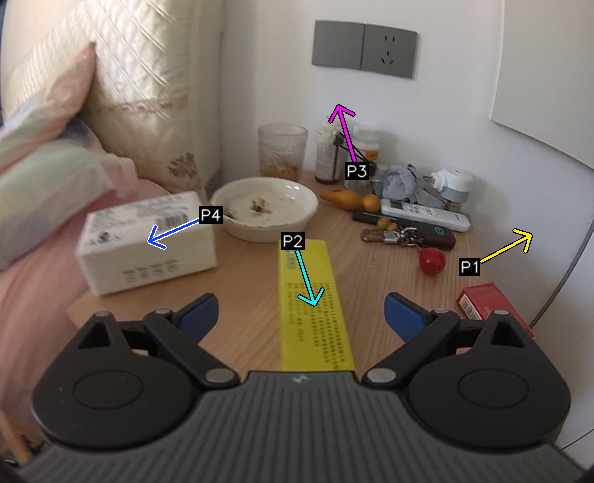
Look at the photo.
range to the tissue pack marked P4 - 22.1 cm
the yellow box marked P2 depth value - 18.1 cm
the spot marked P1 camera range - 41.6 cm
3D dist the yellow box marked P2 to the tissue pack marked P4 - 15.6 cm
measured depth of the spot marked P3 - 45.3 cm
